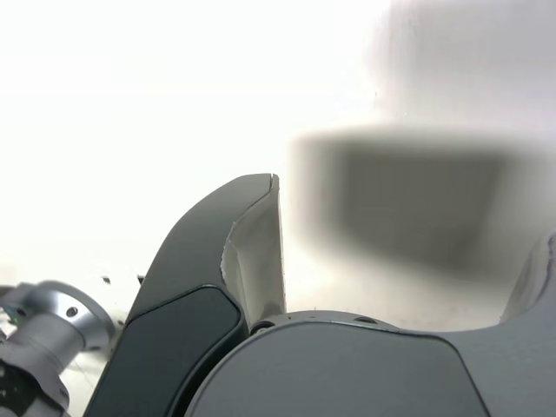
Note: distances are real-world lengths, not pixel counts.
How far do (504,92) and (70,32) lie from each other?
0.247m

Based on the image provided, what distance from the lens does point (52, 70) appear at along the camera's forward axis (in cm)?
22.5

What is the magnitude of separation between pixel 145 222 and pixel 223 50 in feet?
0.510

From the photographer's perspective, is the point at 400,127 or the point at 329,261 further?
the point at 329,261

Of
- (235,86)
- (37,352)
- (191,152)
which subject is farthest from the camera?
(37,352)

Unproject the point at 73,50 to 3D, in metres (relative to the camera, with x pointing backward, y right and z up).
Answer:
(-0.213, -0.128, 0.100)

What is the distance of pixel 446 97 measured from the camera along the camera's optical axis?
0.561 feet

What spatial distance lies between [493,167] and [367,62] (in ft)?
0.293

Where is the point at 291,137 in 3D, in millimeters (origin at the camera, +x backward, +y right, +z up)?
(-205, 10, 43)

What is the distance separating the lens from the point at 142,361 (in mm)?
62

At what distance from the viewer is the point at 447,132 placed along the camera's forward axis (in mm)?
180

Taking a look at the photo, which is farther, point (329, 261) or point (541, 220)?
point (329, 261)

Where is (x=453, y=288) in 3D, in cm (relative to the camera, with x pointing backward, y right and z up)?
(-23.3, 12.3, -5.5)

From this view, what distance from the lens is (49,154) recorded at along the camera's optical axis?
10.51 inches

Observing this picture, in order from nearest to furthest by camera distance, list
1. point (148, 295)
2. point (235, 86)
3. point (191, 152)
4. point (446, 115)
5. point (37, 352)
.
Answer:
point (148, 295), point (446, 115), point (235, 86), point (191, 152), point (37, 352)

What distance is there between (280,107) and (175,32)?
0.237 feet

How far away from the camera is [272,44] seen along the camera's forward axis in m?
0.180

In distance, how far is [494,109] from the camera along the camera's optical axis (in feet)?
0.552

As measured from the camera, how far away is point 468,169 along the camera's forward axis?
0.614 ft

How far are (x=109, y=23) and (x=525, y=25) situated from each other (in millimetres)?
215

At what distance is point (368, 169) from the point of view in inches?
8.00

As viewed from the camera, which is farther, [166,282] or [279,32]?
[279,32]

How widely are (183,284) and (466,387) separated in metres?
0.056
